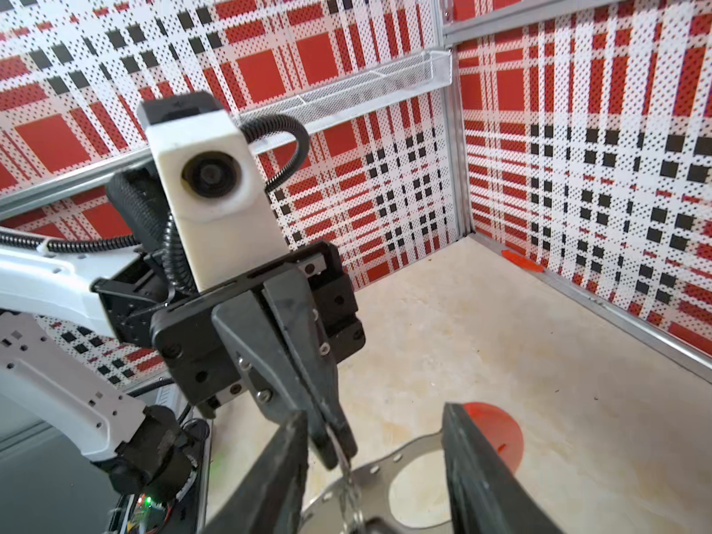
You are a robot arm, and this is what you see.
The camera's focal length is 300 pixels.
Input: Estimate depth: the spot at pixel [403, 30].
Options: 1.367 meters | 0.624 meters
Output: 0.624 meters
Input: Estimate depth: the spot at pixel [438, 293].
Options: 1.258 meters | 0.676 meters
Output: 0.676 meters
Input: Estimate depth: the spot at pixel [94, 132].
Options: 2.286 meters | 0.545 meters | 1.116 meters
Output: 0.545 meters
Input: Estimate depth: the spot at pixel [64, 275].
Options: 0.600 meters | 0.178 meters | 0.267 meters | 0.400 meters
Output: 0.267 meters
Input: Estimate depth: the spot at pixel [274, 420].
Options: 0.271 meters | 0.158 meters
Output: 0.158 meters
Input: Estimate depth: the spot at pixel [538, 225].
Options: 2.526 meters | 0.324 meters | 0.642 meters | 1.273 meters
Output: 0.642 meters
